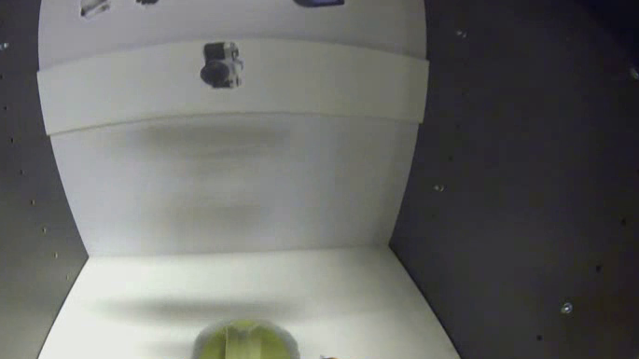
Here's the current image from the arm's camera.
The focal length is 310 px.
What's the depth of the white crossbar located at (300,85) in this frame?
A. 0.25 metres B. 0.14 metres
A
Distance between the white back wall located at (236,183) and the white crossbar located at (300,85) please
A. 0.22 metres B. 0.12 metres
B
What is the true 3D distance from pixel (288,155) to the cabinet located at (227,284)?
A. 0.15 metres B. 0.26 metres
A
